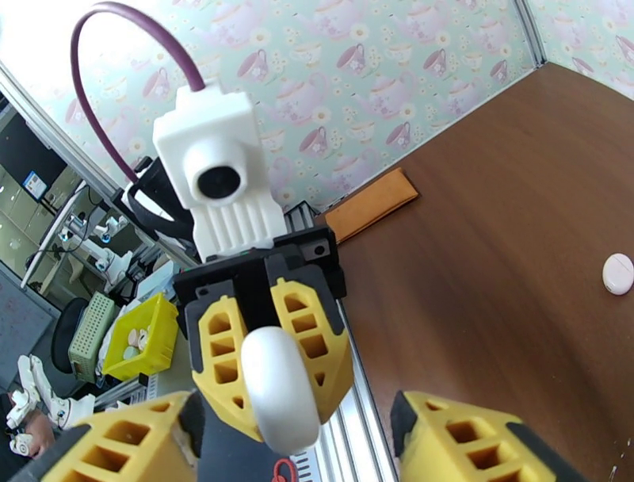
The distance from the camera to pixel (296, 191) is 28 inches.
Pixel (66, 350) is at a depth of 33 inches.
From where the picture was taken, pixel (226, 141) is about 5 inches away.
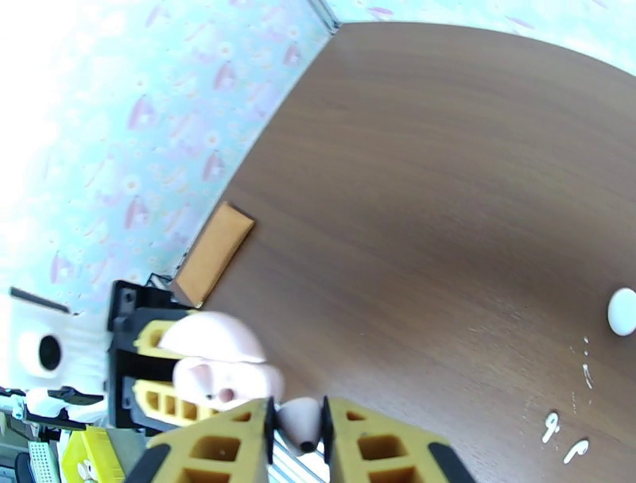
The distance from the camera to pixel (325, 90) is 23 inches.
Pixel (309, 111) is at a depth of 23 inches.
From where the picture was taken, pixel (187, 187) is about 25 inches away.
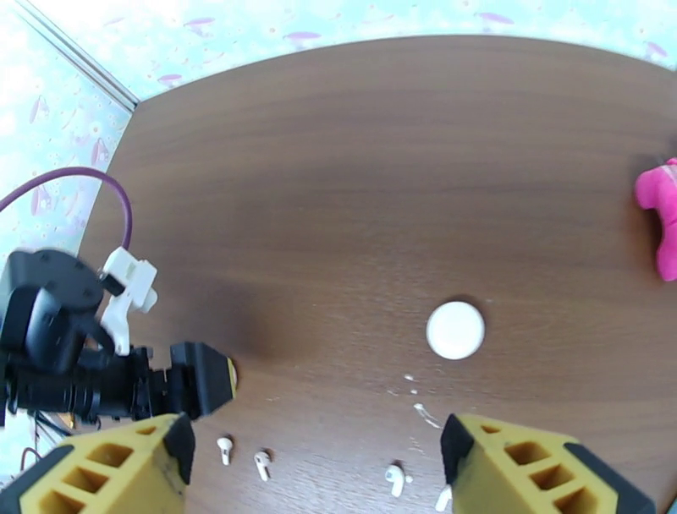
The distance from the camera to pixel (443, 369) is 12 inches.
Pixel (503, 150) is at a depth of 13 inches.
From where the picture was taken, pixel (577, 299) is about 10 inches away.
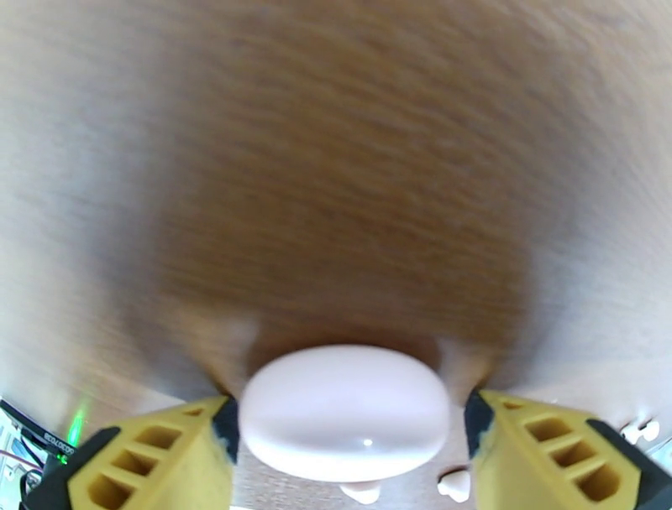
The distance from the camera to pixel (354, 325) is 3 inches.
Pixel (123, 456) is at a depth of 2 inches.
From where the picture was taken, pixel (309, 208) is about 2 inches away.
